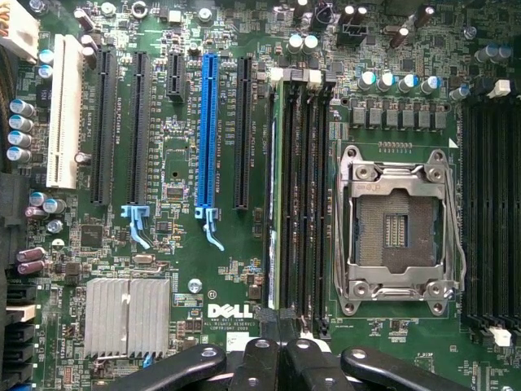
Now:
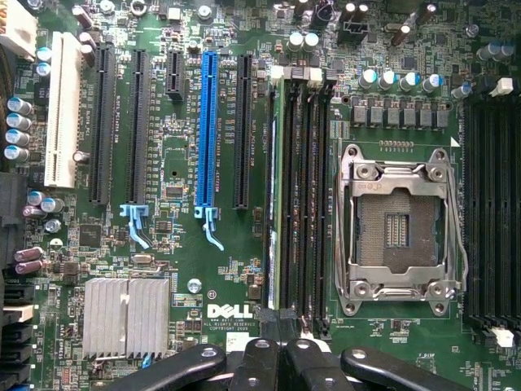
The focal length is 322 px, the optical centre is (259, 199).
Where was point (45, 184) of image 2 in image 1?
[48, 185]
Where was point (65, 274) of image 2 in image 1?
[67, 274]
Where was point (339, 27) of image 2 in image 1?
[338, 29]
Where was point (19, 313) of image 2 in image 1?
[22, 312]
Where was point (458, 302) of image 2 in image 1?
[456, 302]
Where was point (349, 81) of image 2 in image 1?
[348, 82]
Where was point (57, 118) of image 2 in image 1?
[59, 120]
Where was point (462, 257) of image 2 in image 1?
[460, 258]
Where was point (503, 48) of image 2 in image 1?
[501, 50]
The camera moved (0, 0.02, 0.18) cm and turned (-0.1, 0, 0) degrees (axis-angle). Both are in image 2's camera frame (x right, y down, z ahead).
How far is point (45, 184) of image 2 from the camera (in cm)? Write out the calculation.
Same point in image 1: (48, 185)
Lens distortion: small
Corrected for the turn = (48, 185) rotated by (0.1, 0, 0) degrees = (48, 184)
Disparity in x = 48 − 45 = 3 px, too small to triangulate
Depth ≈ 17.1 cm
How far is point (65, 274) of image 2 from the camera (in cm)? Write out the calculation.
Same point in image 1: (67, 274)
Lens distortion: small
Corrected for the turn = (67, 274) rotated by (0.1, 0, 0) degrees = (67, 273)
Disparity in x = 67 − 65 = 2 px, too small to triangulate
Depth ≈ 18.3 cm
